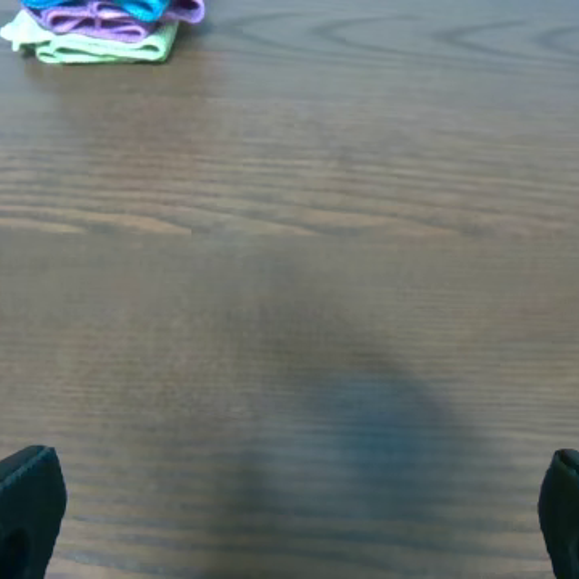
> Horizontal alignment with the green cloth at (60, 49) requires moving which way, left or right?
Left.
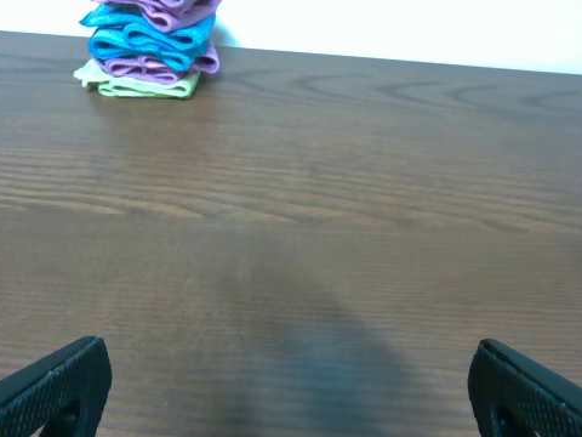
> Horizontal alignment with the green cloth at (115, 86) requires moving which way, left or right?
Left.
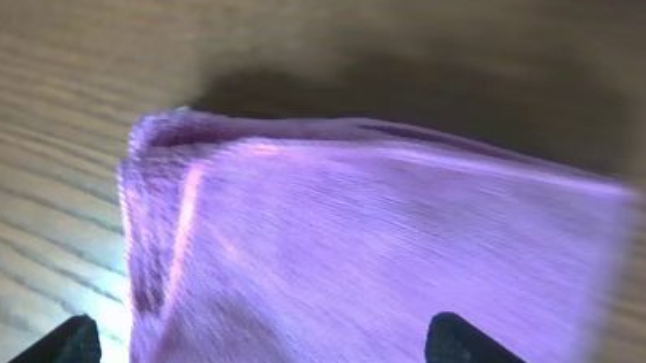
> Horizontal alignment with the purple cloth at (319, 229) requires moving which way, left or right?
Right.
